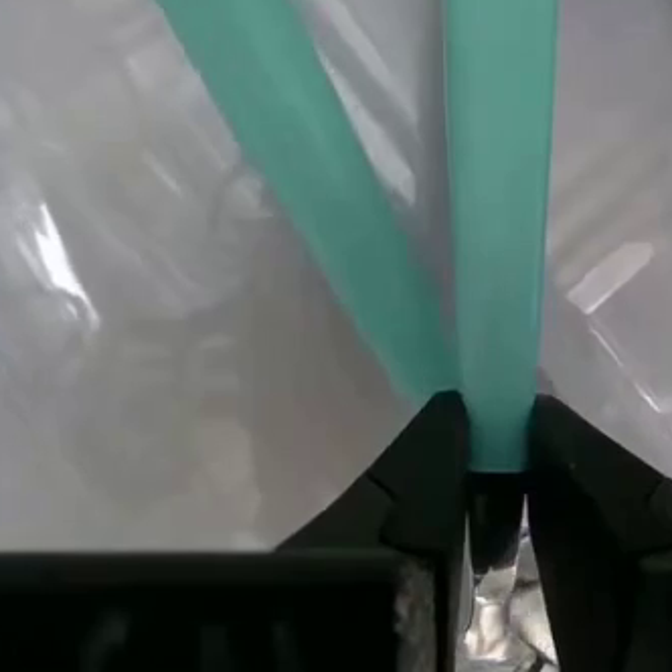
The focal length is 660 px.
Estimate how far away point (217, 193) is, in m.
0.116
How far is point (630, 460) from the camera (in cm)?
8.0
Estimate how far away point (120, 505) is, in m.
0.120
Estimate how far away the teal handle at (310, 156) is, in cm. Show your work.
Real size ≈ 1.6 cm
Edges: (265, 179), (352, 135)
Apparent size = √((352 − 265)² + (179 − 135)²) = 97 px
Depth = focal length × real size ÷ apparent size = 660 × 1.6 ÷ 97 = 10.9 cm
